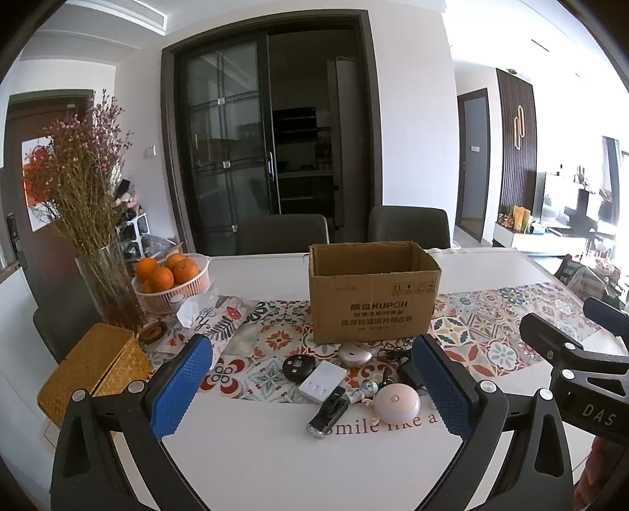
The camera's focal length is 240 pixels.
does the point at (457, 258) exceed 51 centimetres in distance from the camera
yes
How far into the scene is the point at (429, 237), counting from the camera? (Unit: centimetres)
Estimated at 96.5 centimetres.
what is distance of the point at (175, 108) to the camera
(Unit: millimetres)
About 1354 millimetres.
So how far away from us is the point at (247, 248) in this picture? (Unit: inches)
I'd say 36.3 inches.
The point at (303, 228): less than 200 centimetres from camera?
yes
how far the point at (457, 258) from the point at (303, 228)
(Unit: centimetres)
~58.0 centimetres
